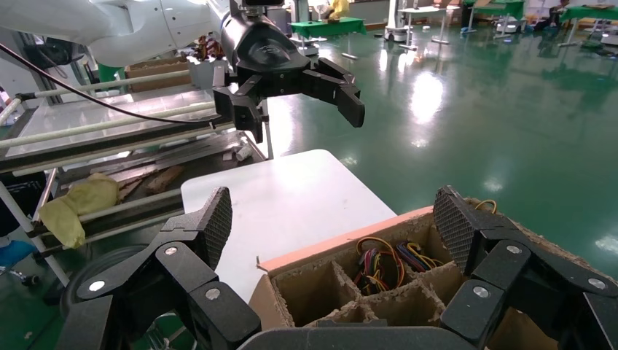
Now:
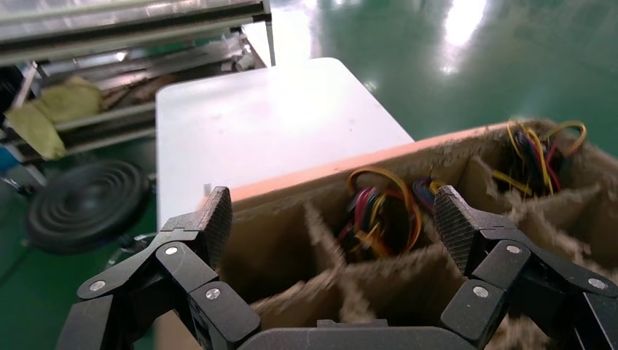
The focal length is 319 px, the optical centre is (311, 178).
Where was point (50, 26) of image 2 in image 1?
[90, 136]
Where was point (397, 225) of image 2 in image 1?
[390, 272]
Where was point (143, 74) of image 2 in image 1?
[153, 166]
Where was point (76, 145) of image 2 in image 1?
[94, 234]
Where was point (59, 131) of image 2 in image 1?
[82, 222]
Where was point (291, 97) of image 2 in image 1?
[294, 184]
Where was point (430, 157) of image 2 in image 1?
[405, 227]
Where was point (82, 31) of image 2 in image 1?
[116, 138]
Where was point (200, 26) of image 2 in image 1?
[211, 128]
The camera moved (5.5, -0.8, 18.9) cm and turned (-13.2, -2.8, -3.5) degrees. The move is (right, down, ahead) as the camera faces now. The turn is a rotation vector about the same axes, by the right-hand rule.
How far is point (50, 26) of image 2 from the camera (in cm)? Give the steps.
In image 1: (90, 136)
Lens distortion: small
With the camera's turn undone = (90, 136) rotated by (13.2, 2.8, 3.5) degrees = (105, 46)
Shift in x = 105 − 50 = 55 px
Pixels from centre = 105 − 311 = -206 px
Depth = (focal length × move right − pixels from centre × move ahead) / shift = (319 × 5.5 − (-206) × 18.9) / 55 = (1754.5 − (-3893.4)) / 55 = 5647.9 / 55 = 102.7 cm
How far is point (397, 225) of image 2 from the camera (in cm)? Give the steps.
In image 1: (390, 272)
Lens distortion: small
With the camera's turn undone = (390, 272) rotated by (13.2, 2.8, 3.5) degrees = (400, 202)
Shift in y = 202 − 225 = -23 px
Pixels from centre = 202 − 178 = 24 px
Depth = (focal length × move down − pixels from centre × move ahead) / shift = (319 × (-0.8) − 24 × 18.9) / (-23) = (-255.2 − 453.6) / (-23) = -708.8 / (-23) = 30.8 cm
